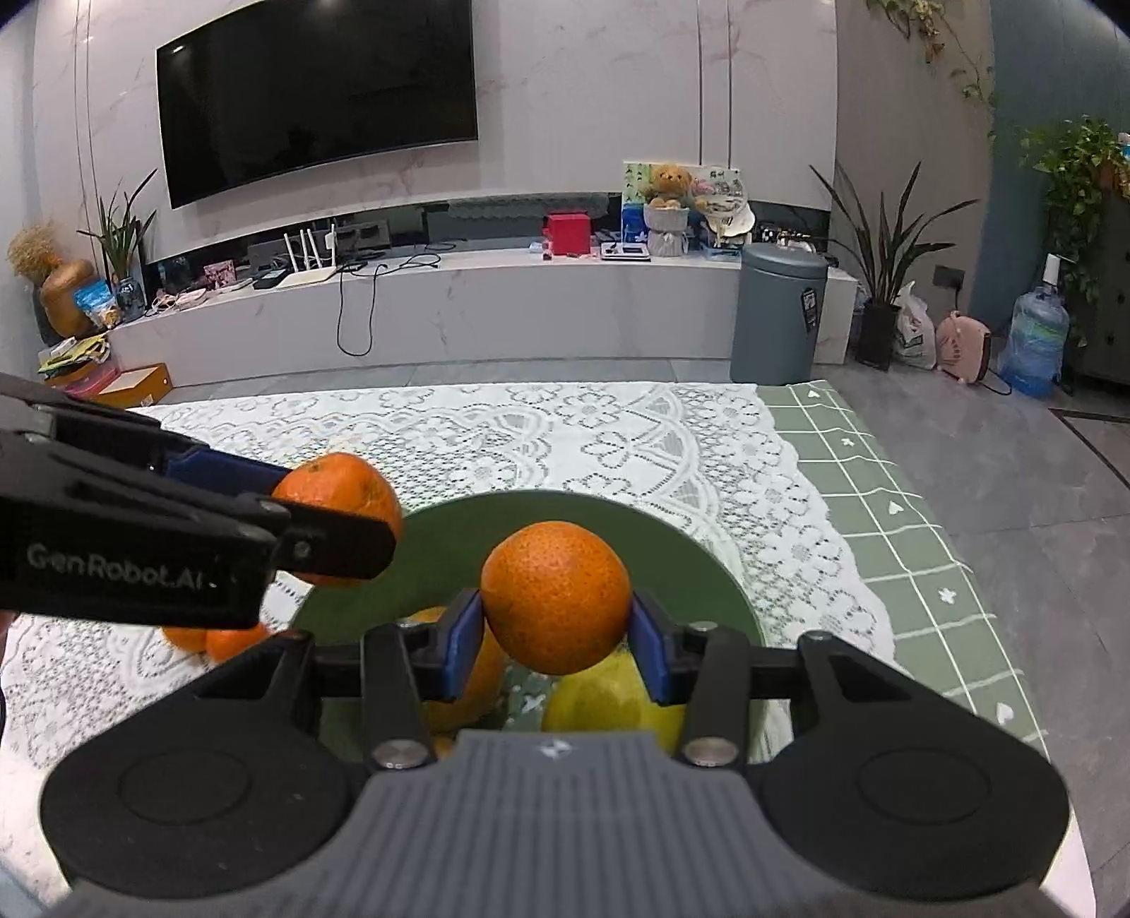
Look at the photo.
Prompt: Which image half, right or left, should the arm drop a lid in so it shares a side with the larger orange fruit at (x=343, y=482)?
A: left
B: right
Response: A

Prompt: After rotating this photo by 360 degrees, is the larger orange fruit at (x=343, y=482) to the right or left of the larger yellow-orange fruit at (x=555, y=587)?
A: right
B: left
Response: B

